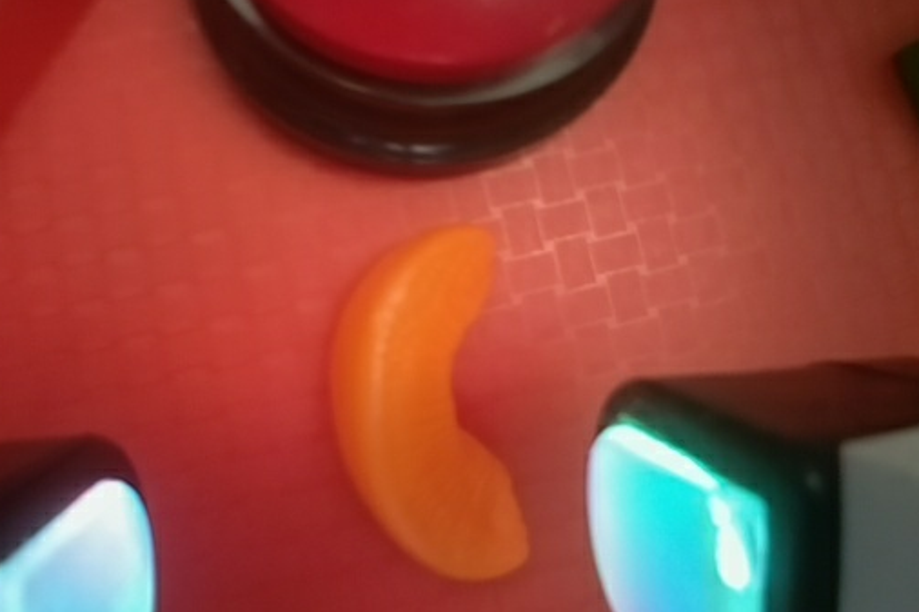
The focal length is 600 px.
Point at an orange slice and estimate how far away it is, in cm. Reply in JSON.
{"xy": [427, 478], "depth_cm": 9.5}
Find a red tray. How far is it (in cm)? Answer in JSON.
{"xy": [79, 242], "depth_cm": 11.1}
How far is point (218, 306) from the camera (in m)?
0.110
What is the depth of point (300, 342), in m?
0.110
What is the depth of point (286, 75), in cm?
10.2
